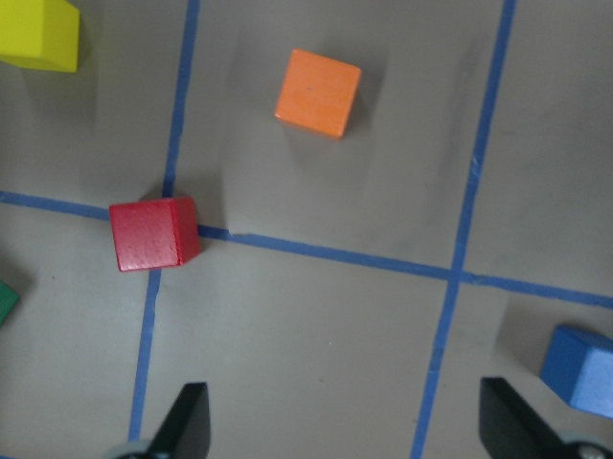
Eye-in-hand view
<question>If you scatter-plot the objects' pixel coordinates on matplotlib's default y-up axes without inverting them, which of the red block at (154, 231) or the blue block at (578, 367) is plotted lower?</question>
<answer>the red block</answer>
<question>In the camera image, the red block at (154, 231) is absent from which side of the blue block at (578, 367): right or left?</question>
<answer>right</answer>
<question>If the red block at (154, 231) were stacked directly on top of the blue block at (578, 367), which way would the red block at (154, 231) have to shift sideways in the image: left or right?</question>
<answer>right</answer>
